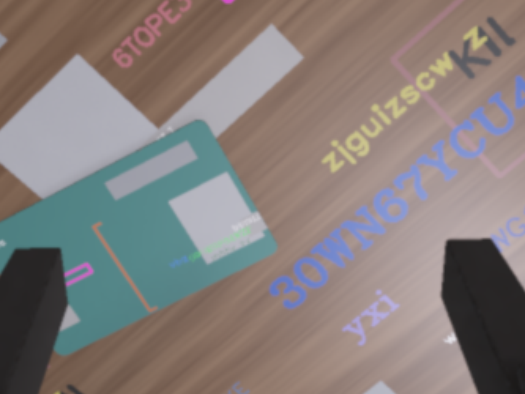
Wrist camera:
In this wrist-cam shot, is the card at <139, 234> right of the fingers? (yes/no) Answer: No.
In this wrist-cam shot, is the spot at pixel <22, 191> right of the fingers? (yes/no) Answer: No.
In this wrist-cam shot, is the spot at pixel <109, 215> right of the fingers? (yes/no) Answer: No.
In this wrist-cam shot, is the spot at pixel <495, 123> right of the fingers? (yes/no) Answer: Yes.
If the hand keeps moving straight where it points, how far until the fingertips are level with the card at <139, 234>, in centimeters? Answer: Around 8.4 centimeters.
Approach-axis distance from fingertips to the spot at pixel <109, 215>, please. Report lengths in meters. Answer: Around 0.084 meters.
